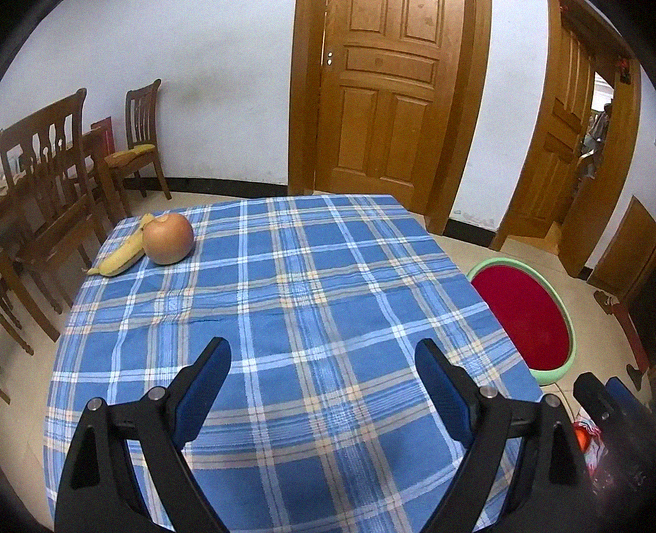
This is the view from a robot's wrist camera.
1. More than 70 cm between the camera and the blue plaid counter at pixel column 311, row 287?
No.
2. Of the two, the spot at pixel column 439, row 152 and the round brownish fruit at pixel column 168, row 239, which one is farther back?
The spot at pixel column 439, row 152.
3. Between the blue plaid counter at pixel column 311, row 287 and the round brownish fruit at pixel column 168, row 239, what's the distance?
18.6 cm.
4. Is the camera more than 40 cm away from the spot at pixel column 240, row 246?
No.
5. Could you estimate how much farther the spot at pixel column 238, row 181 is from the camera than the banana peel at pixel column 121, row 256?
124.8 cm.
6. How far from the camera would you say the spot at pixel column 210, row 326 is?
23.1 cm.
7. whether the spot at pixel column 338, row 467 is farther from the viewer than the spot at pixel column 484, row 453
Yes.
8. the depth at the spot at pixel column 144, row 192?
159.7 cm.
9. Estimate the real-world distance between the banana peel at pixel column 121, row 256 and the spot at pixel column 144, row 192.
189.9 cm.
